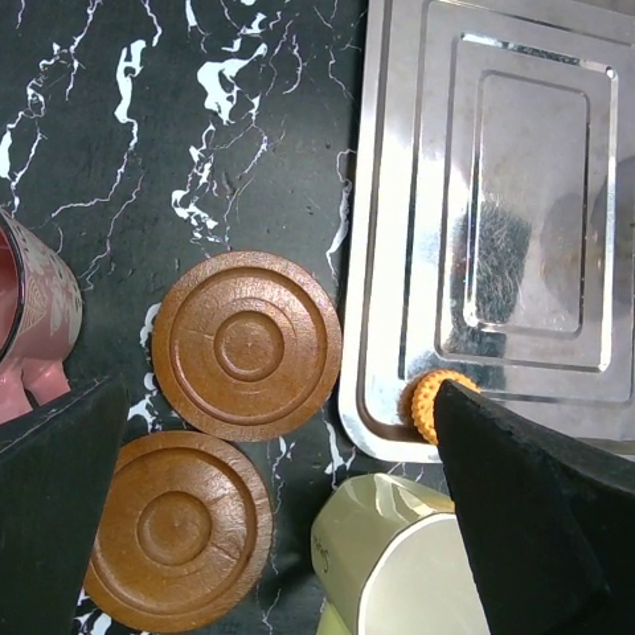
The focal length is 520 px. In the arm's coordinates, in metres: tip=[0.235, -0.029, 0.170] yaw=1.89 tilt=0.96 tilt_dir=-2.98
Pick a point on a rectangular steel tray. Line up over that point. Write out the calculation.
Rectangular steel tray: pixel (529, 132)
Where the gripper would land: (224, 373)
Error right in the picture ~ 0.206 m
Error up in the picture ~ 0.165 m
Picture right, in the arm's axes = (cos(yaw), sin(yaw)) = (cos(1.89), sin(1.89)) = (-0.314, 0.949)
Picture up, in the arm's axes = (-sin(yaw), cos(yaw)) = (-0.949, -0.314)
Move = error right * picture right + error up * picture up = 0.206 * (-0.314, 0.949) + 0.165 * (-0.949, -0.314) = (-0.221, 0.144) m
Target = tip + move = (0.235, -0.029) + (-0.221, 0.144) = (0.014, 0.115) m
Length of the move = sqrt((-0.221)**2 + 0.144**2) = 0.264 m
Lined up to begin with (within 0.02 m)? 0.264 >= 0.02, so no
